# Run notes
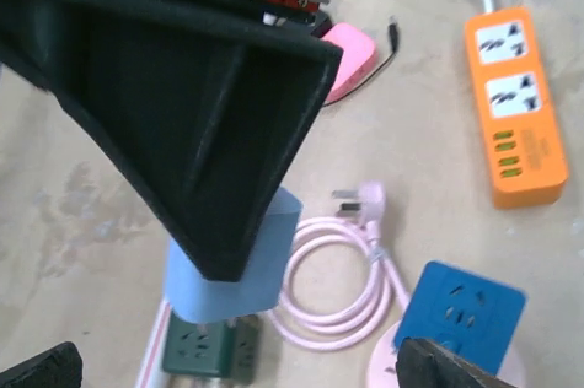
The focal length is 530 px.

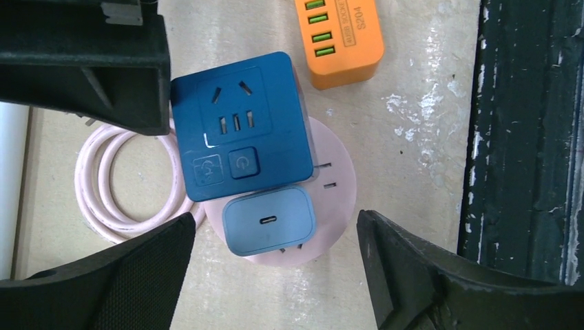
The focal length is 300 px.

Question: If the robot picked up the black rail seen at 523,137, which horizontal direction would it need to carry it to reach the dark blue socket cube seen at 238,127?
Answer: left

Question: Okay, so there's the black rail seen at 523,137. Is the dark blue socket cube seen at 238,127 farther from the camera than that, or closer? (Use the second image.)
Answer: closer

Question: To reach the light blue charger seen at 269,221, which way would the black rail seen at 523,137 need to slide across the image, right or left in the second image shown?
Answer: left

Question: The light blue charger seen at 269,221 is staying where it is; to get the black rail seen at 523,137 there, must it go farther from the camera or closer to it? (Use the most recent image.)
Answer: closer

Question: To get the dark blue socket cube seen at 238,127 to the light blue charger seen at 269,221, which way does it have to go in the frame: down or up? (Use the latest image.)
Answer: down

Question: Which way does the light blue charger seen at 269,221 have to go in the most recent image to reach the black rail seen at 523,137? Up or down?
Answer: up

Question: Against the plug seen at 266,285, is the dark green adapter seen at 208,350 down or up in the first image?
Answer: down

